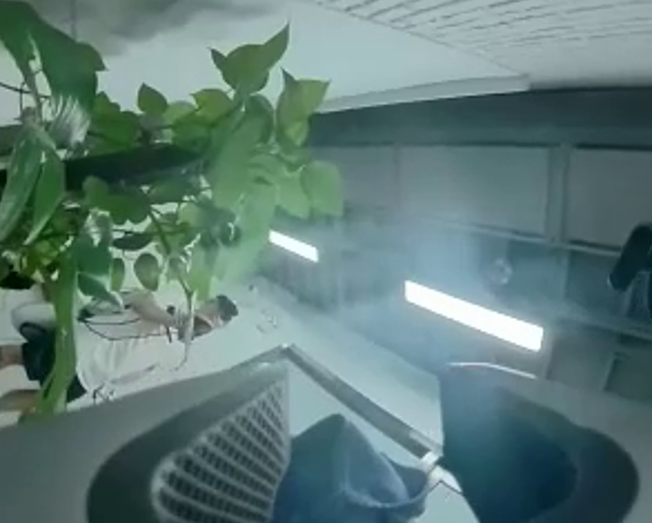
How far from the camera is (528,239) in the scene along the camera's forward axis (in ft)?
6.450

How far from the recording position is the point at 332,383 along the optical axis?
3.620 metres

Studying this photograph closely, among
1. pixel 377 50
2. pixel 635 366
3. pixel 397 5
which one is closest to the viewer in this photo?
pixel 397 5

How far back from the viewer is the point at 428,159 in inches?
100.51

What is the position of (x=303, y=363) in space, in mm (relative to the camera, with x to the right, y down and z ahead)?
(-266, 1190, 3923)

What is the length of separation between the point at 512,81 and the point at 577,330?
7.043ft

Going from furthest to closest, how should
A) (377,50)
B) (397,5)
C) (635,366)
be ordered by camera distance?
1. (635,366)
2. (377,50)
3. (397,5)

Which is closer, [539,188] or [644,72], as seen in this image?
[644,72]

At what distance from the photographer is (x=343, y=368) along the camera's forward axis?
155.25 inches

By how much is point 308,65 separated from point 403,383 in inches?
148.01

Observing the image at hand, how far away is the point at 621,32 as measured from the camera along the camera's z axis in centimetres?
14.1

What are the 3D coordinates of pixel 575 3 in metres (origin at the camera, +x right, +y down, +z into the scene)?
(0.144, -0.146, 0.125)

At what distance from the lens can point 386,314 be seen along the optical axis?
3903mm

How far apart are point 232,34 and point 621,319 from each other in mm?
2295

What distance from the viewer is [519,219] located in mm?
2000

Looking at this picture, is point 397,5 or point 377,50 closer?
point 397,5

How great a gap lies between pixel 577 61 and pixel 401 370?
3.986 meters

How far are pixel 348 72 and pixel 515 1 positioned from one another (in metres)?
0.359

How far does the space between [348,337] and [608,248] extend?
3352mm

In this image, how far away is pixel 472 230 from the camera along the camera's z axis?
232.4cm

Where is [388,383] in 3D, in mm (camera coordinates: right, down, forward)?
(669, 1386, 3697)

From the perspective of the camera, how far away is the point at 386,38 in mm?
270
